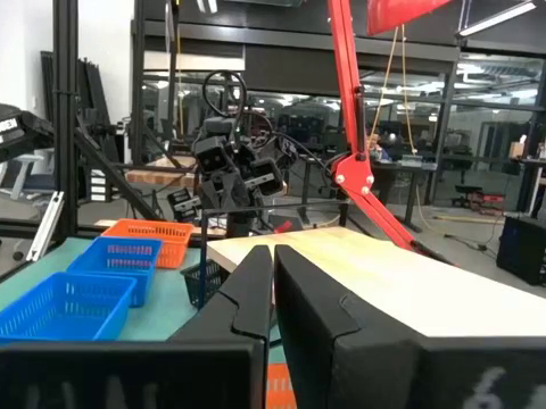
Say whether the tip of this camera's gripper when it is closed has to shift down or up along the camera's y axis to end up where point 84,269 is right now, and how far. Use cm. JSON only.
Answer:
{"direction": "down", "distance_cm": 8.1}

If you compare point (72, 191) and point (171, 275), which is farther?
point (72, 191)

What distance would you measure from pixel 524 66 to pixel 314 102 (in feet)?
8.27

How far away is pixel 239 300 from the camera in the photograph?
7.2cm

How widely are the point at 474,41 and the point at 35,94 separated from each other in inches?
197.09

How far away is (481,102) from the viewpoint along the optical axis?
467.2 cm

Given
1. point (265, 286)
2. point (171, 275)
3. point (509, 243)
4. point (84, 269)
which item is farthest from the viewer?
point (509, 243)

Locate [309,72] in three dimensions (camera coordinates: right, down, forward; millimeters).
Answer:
(437, -1598, 4522)

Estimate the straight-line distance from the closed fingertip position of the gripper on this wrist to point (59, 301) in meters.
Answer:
0.48

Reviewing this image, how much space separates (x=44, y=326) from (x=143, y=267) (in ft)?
0.67

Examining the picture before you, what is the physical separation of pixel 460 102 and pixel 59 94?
16.132 ft

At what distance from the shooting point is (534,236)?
3253 millimetres

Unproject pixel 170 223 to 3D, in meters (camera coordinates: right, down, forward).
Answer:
(-0.207, 0.037, 0.730)

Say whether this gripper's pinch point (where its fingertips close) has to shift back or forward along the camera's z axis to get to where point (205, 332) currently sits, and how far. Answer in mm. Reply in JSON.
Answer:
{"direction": "back", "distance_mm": 50}

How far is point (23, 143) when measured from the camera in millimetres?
716

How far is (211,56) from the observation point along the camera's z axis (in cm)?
461.8

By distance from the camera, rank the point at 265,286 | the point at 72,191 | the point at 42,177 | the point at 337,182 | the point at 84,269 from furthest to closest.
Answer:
the point at 42,177, the point at 72,191, the point at 84,269, the point at 337,182, the point at 265,286

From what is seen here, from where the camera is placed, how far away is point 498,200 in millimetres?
4749

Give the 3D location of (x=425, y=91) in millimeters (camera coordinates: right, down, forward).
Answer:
(1846, -1374, 4642)

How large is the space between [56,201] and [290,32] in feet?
14.37

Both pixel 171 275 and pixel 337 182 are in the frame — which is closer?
pixel 337 182

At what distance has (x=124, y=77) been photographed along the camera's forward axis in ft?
12.26

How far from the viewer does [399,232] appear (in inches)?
19.50

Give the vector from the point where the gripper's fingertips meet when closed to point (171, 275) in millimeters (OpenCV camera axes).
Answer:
(-180, 105, 525)

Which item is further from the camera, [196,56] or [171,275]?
[196,56]

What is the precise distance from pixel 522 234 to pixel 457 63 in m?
2.32

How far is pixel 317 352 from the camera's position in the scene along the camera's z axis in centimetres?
7.1
